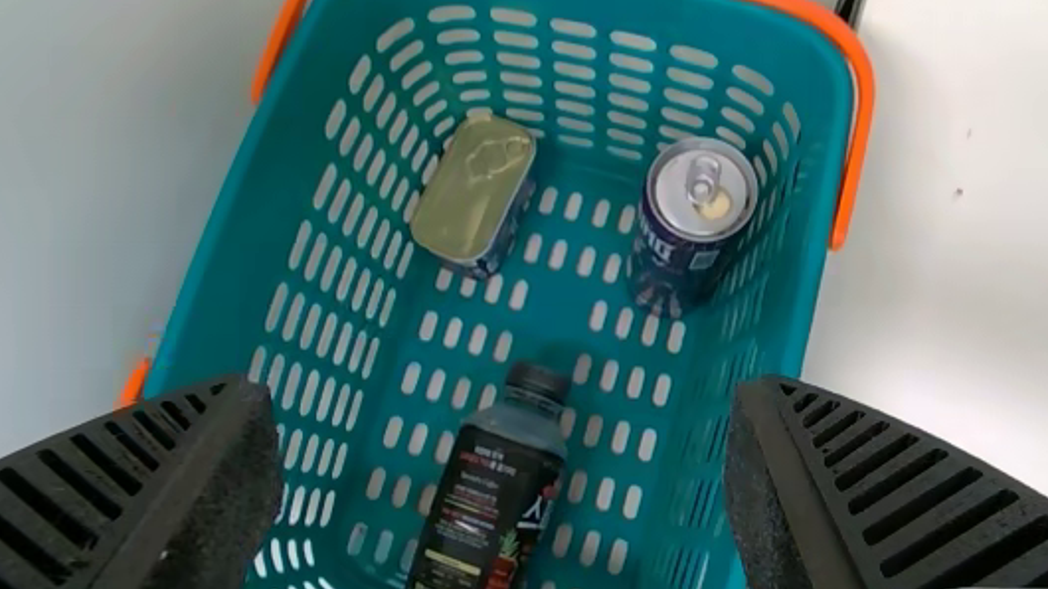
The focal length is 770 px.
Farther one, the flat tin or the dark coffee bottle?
flat tin
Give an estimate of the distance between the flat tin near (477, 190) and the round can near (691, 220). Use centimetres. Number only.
17.1
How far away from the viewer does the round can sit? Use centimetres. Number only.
37.3
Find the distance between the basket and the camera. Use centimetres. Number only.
34.6
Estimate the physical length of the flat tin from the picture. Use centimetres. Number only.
10.2
